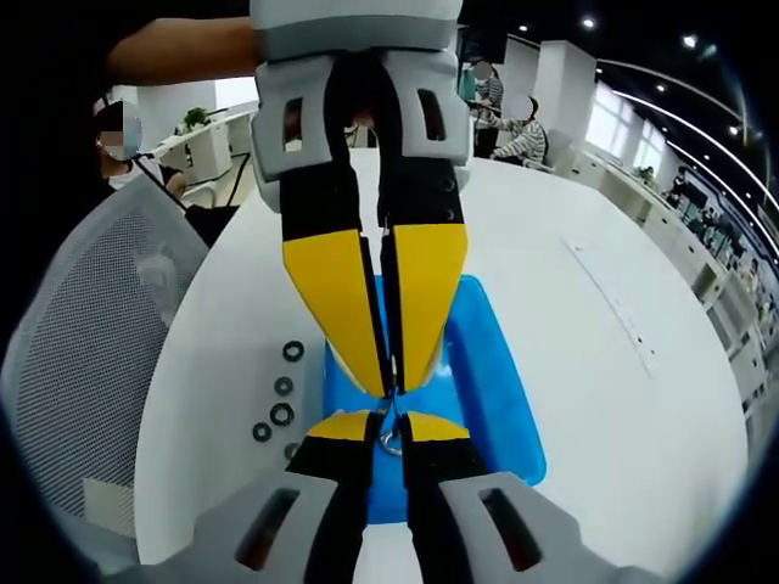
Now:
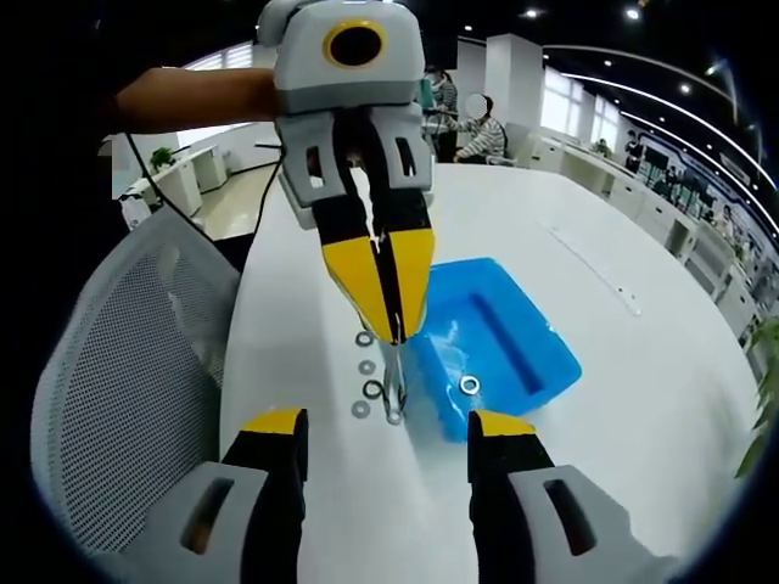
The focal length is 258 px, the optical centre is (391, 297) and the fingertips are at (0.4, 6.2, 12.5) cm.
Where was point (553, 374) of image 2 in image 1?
[513, 463]
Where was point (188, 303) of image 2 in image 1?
[150, 283]
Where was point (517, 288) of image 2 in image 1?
[497, 329]
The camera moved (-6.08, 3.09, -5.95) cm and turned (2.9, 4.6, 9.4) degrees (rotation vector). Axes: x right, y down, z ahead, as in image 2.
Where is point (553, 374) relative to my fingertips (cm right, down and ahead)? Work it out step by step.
Match in image 1: (513, 463)
Lens distortion: too large to triangulate
Depth ≈ 19.4 cm
Right of the camera ≈ 14.7 cm
Down from the camera ≈ 7.0 cm
From the fingertips = (right, down, depth) - fingertips = (14.7, 7.0, 19.4) - (0.4, 6.2, 12.5) = (14.3, 0.8, 6.9) cm
Between the fingers? no
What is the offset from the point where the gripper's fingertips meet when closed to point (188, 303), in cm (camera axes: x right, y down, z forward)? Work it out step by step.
Match in image 1: (150, 283)
Lens distortion: too large to triangulate
Depth ≈ 23.2 cm
Right of the camera ≈ -23.8 cm
Down from the camera ≈ 0.7 cm
From the fingertips = (right, down, depth) - fingertips = (-23.8, 0.7, 23.2) - (0.4, 6.2, 12.5) = (-24.2, -5.5, 10.7) cm
Between the fingers? no
